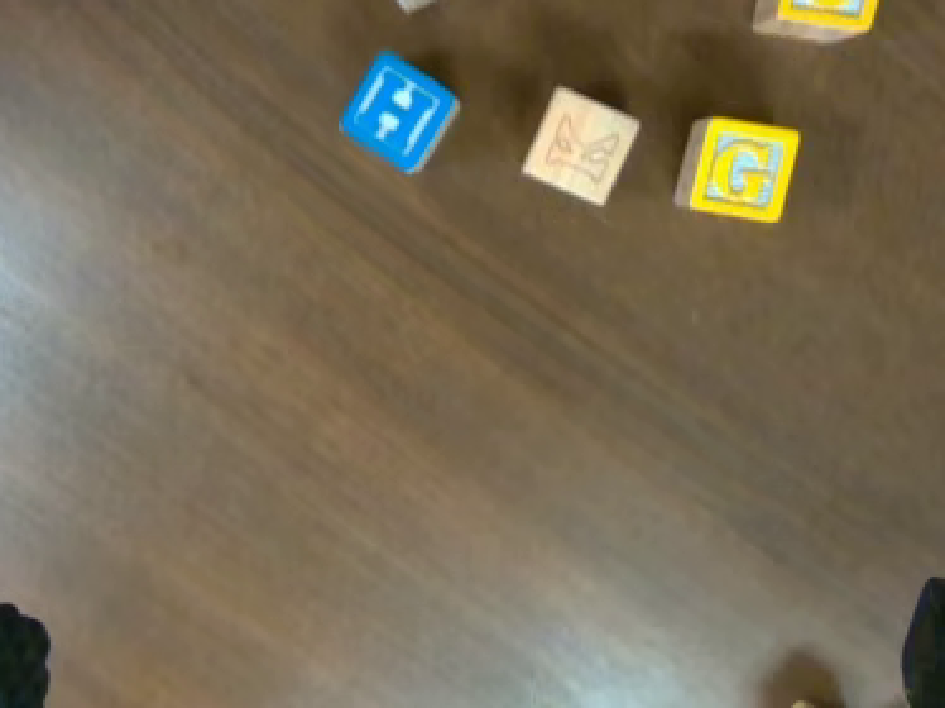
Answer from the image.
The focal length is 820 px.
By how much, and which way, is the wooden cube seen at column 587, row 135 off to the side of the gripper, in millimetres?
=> 46 mm to the right
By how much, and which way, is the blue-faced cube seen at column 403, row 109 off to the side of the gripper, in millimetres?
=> 16 mm to the left
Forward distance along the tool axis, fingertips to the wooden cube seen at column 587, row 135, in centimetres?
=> 20.9 cm
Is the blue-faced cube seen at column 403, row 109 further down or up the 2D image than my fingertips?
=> Up
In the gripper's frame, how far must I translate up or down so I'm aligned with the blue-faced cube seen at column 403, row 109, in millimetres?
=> 24 mm up
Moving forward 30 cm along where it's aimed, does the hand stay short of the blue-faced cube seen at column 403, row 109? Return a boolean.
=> False
